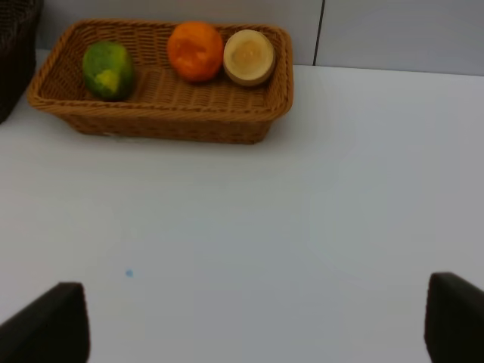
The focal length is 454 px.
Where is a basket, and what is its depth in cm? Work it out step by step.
Pixel: (162, 117)
Endpoints: (34, 76), (294, 85)
Size in the image = sqrt((294 - 34)^2 + (85 - 76)^2) = 260 px
Physical size: about 29.4 cm
Depth = focal length * physical size / size in the image = 454 * 29.4 / 260 = 51.3 cm
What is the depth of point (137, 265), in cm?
43.0
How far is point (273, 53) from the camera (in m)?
0.571
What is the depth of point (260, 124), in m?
0.497
